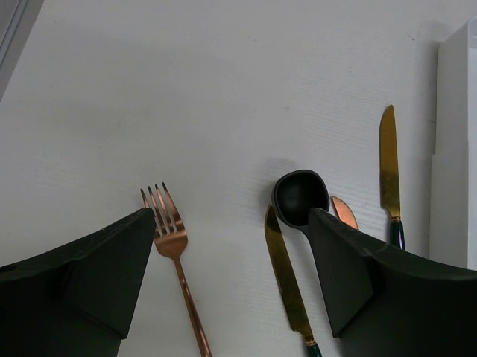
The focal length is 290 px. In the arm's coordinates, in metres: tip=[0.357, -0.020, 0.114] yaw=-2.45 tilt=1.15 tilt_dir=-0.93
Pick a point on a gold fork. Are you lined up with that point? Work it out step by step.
Gold fork: at (171, 236)
Where the gripper would land if lowered straight down: (220, 231)
Gap right in the picture: about -0.040 m
Gap up in the picture: about -0.004 m
Picture right, in the arm's axes = (cos(yaw), sin(yaw)) = (cos(-2.45), sin(-2.45)) = (-0.770, -0.638)
Picture up, in the arm's axes = (-sin(yaw), cos(yaw)) = (0.638, -0.770)
Move = gap right * picture right + gap up * picture up = -0.040 * (-0.770, -0.638) + (-0.004) * (0.638, -0.770) = (0.028, 0.029) m
Goal = tip + move = (0.357, -0.020) + (0.028, 0.029) = (0.385, 0.009) m
Length of the move = sqrt(0.028^2 + 0.029^2) = 0.040 m
Lined up (within 0.02 m)? 0.040 >= 0.02, so no
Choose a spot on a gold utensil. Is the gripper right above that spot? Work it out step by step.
Gold utensil: at (343, 207)
Where the gripper would land if lowered straight down: (220, 231)
Gap right in the picture: about 0.112 m
Gap up in the picture: about 0.022 m
Picture right, in the arm's axes = (cos(yaw), sin(yaw)) = (cos(-2.45), sin(-2.45)) = (-0.770, -0.638)
Picture up, in the arm's axes = (-sin(yaw), cos(yaw)) = (0.638, -0.770)
Move = gap right * picture right + gap up * picture up = 0.112 * (-0.770, -0.638) + 0.022 * (0.638, -0.770) = (-0.072, -0.088) m
Goal = tip + move = (0.357, -0.020) + (-0.072, -0.088) = (0.285, -0.108) m
Length of the move = sqrt((-0.072)^2 + (-0.088)^2) = 0.114 m
Lined up (within 0.02 m)? 0.114 >= 0.02, so no
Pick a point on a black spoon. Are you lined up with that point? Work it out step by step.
Black spoon: at (300, 191)
Where the gripper would land if lowered straight down: (220, 231)
Gap right in the picture: about 0.066 m
Gap up in the picture: about 0.032 m
Picture right, in the arm's axes = (cos(yaw), sin(yaw)) = (cos(-2.45), sin(-2.45)) = (-0.770, -0.638)
Picture up, in the arm's axes = (-sin(yaw), cos(yaw)) = (0.638, -0.770)
Move = gap right * picture right + gap up * picture up = 0.066 * (-0.770, -0.638) + 0.032 * (0.638, -0.770) = (-0.030, -0.067) m
Goal = tip + move = (0.357, -0.020) + (-0.030, -0.067) = (0.327, -0.087) m
Length of the move = sqrt((-0.030)^2 + (-0.067)^2) = 0.073 m
Lined up (within 0.02 m)? 0.073 >= 0.02, so no
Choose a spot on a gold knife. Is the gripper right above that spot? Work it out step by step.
Gold knife: at (388, 143)
Where the gripper would land if lowered straight down: (220, 231)
Gap right in the picture: about 0.162 m
Gap up in the picture: about 0.086 m
Picture right, in the arm's axes = (cos(yaw), sin(yaw)) = (cos(-2.45), sin(-2.45)) = (-0.770, -0.638)
Picture up, in the arm's axes = (-sin(yaw), cos(yaw)) = (0.638, -0.770)
Move = gap right * picture right + gap up * picture up = 0.162 * (-0.770, -0.638) + 0.086 * (0.638, -0.770) = (-0.070, -0.170) m
Goal = tip + move = (0.357, -0.020) + (-0.070, -0.170) = (0.287, -0.190) m
Length of the move = sqrt((-0.070)^2 + (-0.170)^2) = 0.184 m
Lined up (within 0.02 m)? 0.184 >= 0.02, so no
